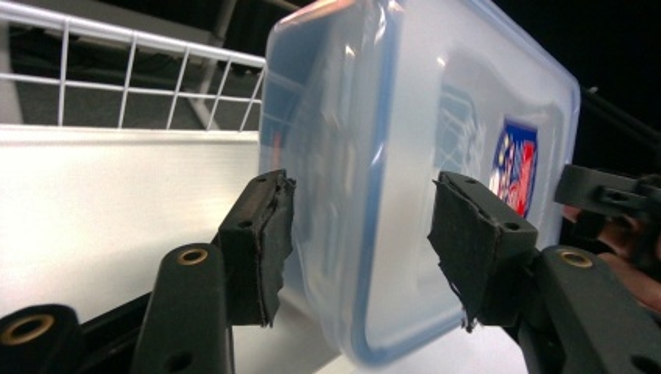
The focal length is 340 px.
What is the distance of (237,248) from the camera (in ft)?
0.238

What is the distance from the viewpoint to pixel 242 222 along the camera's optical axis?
75 millimetres

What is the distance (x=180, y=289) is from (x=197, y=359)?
0.014m

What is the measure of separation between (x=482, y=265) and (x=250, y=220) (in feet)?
0.171

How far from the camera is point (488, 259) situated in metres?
0.071

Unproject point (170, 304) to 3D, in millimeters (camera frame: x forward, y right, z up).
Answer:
(56, -26, -19)

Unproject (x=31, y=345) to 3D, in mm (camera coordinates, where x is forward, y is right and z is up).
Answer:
(51, -45, -24)

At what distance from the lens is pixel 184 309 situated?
0.055 m

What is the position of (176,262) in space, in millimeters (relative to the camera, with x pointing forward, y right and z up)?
(66, -30, -15)

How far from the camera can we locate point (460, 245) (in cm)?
8.4

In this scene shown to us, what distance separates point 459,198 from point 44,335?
8.5cm

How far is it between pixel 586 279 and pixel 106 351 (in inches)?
3.27

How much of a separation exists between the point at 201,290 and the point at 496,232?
0.057 meters

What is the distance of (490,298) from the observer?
0.073m

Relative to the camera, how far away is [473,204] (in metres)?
0.079

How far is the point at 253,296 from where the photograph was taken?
0.246ft

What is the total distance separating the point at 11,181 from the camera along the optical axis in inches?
11.19
